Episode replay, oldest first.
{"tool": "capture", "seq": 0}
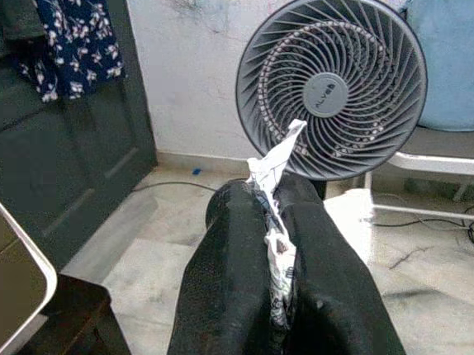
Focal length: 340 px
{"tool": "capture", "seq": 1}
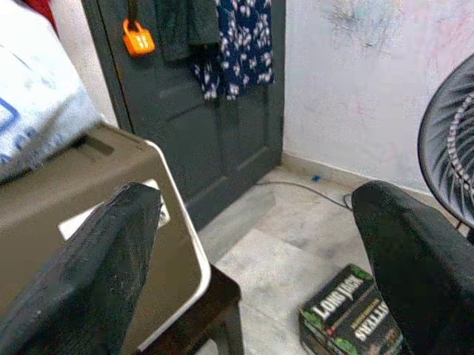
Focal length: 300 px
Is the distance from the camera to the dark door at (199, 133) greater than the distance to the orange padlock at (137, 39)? Yep.
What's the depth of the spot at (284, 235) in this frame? 43.7 inches.
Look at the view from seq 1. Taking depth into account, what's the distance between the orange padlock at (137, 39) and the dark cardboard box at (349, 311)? 32.1 inches.
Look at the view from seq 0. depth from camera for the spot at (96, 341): 20.2 inches.
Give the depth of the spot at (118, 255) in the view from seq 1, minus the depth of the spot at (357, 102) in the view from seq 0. -14.6 inches.
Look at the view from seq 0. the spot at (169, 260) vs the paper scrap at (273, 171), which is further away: The spot at (169, 260).
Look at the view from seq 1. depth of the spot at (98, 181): 10.7 inches.
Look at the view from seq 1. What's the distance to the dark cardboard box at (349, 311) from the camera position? 28.0 inches.
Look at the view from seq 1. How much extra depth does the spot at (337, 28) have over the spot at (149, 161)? 31.0 inches.
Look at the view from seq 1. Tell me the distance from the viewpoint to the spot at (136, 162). 11.6 inches.
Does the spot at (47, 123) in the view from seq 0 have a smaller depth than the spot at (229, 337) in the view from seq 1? Nope.
